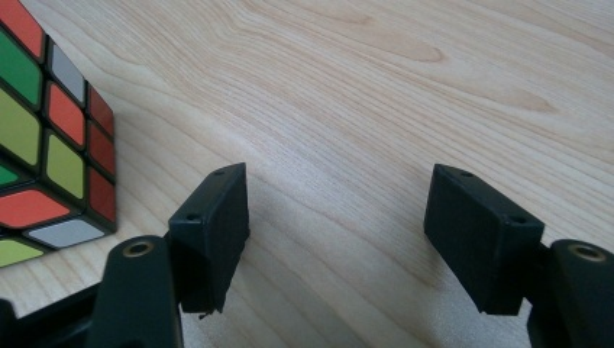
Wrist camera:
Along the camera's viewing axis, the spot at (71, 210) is 9 centimetres out.
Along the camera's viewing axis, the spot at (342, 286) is 10 centimetres out.
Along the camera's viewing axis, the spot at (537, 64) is 14 centimetres out.
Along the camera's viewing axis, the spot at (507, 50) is 15 centimetres out.
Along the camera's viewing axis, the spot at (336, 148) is 12 centimetres out.
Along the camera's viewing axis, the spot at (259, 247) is 10 centimetres out.
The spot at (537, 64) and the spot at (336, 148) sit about 11 centimetres from each other.
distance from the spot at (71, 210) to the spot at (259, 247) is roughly 5 centimetres
